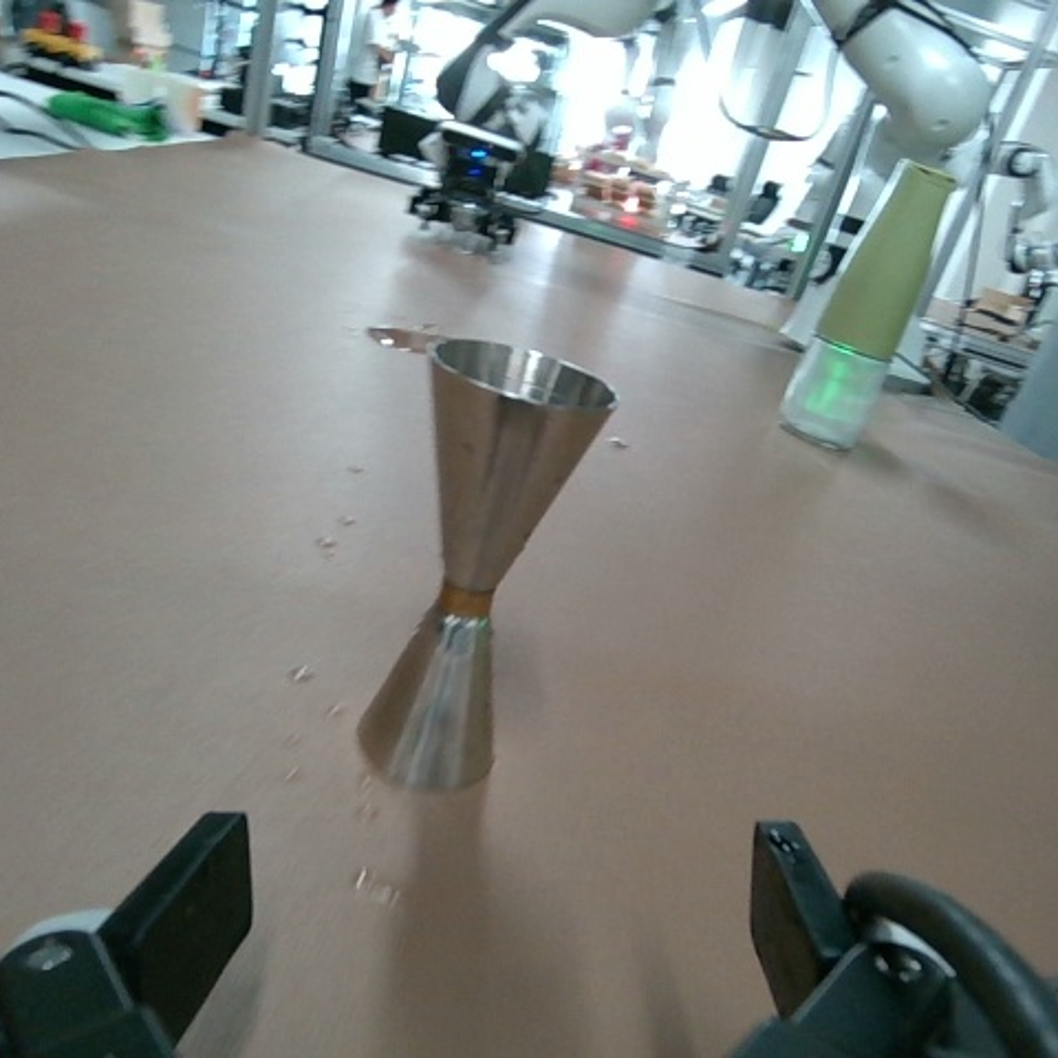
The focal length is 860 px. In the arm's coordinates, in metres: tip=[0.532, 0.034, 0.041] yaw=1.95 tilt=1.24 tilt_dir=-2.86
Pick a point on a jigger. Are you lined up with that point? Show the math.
Jigger: at (521, 413)
Spot straight below the gripper: (452, 1013)
Gap right in the image ≈ -0.015 m (measured parallel to the ground, though from here the point appears right of the landing spot)
Gap up in the image ≈ 0.066 m
Image right, in the arm's axes = (cos(yaw), sin(yaw)) = (cos(1.95), sin(1.95)) = (-0.370, 0.929)
Image up, in the arm's axes = (-sin(yaw), cos(yaw)) = (-0.929, -0.370)
Move = gap right × image right + gap up × image up = -0.015 × (-0.370, 0.929) + 0.066 × (-0.929, -0.370) = (-0.056, -0.038) m
New position = tip + move = (0.532, 0.034) + (-0.056, -0.038) = (0.476, -0.004) m
Distance to move = √((-0.056)² + (-0.038)²) = 0.068 m
Lined up (within 0.02 m)? 0.068 ≥ 0.02, so no
